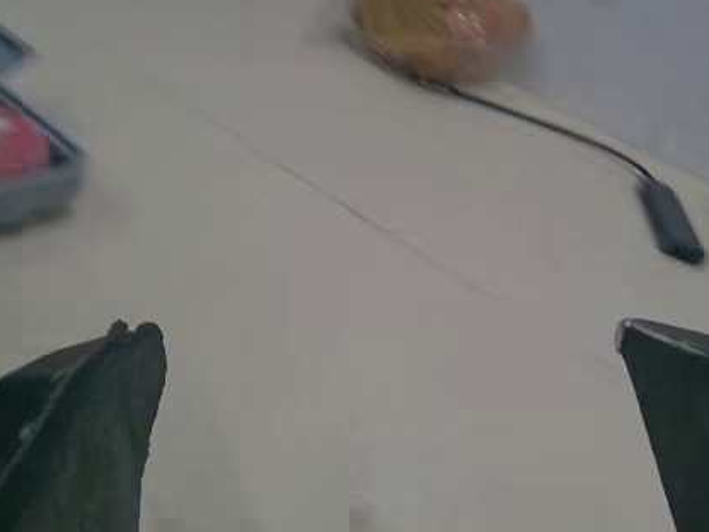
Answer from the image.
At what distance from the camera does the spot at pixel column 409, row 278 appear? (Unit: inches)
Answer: 12.3
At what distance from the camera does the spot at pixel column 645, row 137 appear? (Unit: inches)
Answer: 24.5
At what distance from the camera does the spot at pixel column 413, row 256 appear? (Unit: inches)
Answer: 13.0
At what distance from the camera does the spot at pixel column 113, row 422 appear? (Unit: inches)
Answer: 3.1
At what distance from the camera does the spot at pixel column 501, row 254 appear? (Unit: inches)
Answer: 14.3
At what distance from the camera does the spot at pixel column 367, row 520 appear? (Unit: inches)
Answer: 7.4
